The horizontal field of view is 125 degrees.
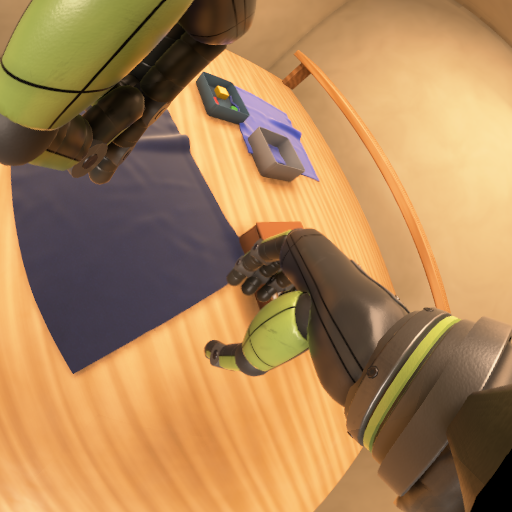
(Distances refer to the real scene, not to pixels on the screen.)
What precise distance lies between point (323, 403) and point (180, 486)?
330 millimetres

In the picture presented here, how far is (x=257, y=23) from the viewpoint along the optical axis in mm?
1433

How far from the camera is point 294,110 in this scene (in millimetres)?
1000

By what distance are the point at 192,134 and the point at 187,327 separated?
0.404m

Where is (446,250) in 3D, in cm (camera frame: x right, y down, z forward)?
(132.3, -3.8, 124.7)

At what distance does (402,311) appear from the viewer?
7.5cm

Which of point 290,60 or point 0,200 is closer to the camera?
point 0,200

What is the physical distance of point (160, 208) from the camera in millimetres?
344

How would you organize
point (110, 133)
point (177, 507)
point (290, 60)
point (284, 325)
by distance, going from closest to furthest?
point (110, 133), point (284, 325), point (177, 507), point (290, 60)

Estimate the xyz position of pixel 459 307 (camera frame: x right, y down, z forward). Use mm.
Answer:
(1449, 367, 1191)

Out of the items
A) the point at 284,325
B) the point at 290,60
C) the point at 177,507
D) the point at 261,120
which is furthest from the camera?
the point at 290,60

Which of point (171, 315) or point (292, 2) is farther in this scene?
point (292, 2)

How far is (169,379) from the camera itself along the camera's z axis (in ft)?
0.857

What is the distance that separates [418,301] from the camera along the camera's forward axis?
1.427 meters

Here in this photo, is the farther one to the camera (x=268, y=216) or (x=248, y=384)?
(x=268, y=216)

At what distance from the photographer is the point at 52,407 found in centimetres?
15.1

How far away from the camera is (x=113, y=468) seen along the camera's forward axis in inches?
6.25

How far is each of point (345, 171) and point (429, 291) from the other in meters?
1.147

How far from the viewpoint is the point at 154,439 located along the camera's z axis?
21.1 cm

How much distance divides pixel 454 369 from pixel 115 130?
4.76 inches

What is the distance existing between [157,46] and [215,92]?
668mm

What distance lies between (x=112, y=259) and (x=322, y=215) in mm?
601

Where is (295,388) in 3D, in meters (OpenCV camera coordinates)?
(0.074, 0.248, 0.385)
